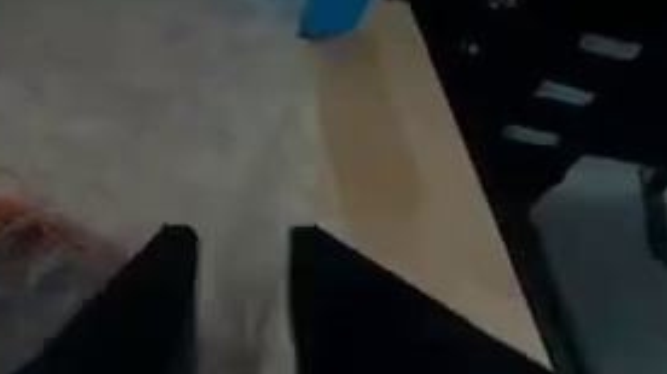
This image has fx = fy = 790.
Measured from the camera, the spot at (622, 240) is 1745 millimeters away.
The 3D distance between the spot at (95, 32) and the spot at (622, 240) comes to 1575 millimeters.
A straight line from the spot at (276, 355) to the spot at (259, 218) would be 58 millimeters long.
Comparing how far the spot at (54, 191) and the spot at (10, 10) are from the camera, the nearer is the spot at (54, 191).
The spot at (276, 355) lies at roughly 265 millimeters from the camera.
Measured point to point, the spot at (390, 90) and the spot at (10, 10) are 186 millimeters apart.
